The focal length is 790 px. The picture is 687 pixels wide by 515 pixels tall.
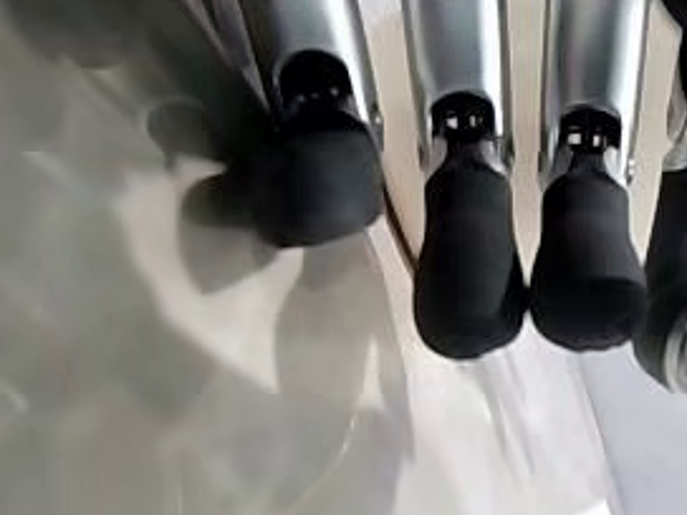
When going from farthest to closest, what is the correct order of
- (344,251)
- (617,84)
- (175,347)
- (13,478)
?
(344,251) > (617,84) > (175,347) > (13,478)

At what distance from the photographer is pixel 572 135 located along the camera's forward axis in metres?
0.13

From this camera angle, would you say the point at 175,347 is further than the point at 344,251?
No

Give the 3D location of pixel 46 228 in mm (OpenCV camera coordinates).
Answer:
(-29, -3, 91)

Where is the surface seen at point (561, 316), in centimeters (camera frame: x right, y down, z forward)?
(3.3, 0.9, 11.5)

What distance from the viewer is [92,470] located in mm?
86

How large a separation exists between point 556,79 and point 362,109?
0.109 feet

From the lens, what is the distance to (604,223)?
0.394ft

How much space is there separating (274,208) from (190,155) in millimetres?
13

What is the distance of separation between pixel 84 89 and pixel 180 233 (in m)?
0.02

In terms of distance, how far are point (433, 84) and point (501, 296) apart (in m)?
0.04

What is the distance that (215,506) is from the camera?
0.330 feet

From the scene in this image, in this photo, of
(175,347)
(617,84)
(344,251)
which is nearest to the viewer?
(175,347)

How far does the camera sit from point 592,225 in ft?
0.39

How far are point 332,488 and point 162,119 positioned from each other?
0.195ft

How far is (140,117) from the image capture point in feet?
0.36

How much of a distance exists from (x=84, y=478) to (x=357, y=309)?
0.08 m

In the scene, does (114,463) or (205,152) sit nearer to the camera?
(114,463)

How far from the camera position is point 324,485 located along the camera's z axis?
12.4 centimetres

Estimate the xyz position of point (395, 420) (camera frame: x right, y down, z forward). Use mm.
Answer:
(11, 33, 159)

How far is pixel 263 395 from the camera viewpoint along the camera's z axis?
0.380ft

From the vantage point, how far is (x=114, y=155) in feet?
0.34

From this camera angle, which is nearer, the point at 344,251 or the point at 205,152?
the point at 205,152
